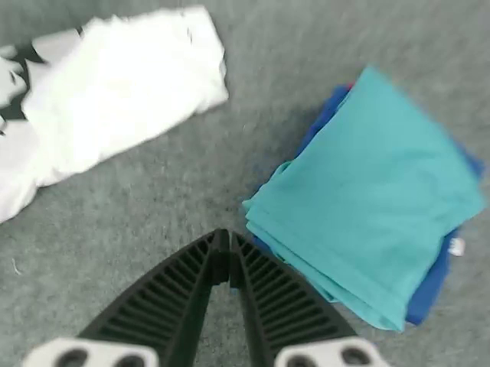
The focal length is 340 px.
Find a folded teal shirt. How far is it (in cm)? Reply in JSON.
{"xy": [375, 192], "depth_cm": 25.2}
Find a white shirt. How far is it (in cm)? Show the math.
Location: (115, 100)
Edge pixels: (57, 33), (122, 151)
Span in the image = √((122 - 57)² + (151 - 33)²) = 135 px
Physical span ≈ 12.2 cm
Distance from the camera = focal length × physical span / span in the image = 340 × 12.2 / 135 = 30.7 cm
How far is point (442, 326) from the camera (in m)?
0.303
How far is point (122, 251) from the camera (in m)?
0.278
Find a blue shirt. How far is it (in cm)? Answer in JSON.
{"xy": [427, 292], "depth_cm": 24.4}
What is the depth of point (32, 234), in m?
0.271
